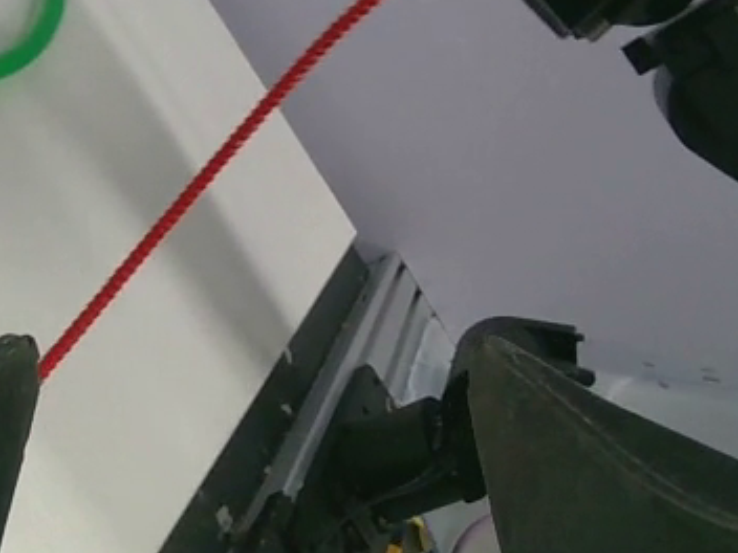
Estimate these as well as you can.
**Question:** how far away is the surface at (567, 533) from the camera in this shot
(Unit: inches) Answer in a sentence.
**Answer:** The scene depth at the surface at (567, 533) is 4.3 inches.

**Question:** Which is the far one, the surface at (357, 501) or the surface at (384, 321)? Answer in a sentence.
**Answer:** In this photo, of the surface at (357, 501) and the surface at (384, 321), the more distant one is the surface at (384, 321).

**Question:** Along the viewing direction, how far away is the surface at (38, 147)? (Unit: inches) Answer in a sentence.
**Answer:** The estimated depth of the surface at (38, 147) from the camera is 15.2 inches.

**Question:** Which would the camera see as farther away: the surface at (267, 449) or the surface at (365, 386)? Answer in a sentence.
**Answer:** Of the two, the surface at (267, 449) and the surface at (365, 386), the farther is the surface at (365, 386).

**Question:** So how far away from us is the surface at (68, 42) in this picture? (Unit: inches) Answer in a sentence.
**Answer:** The depth of the surface at (68, 42) is 17.7 inches.

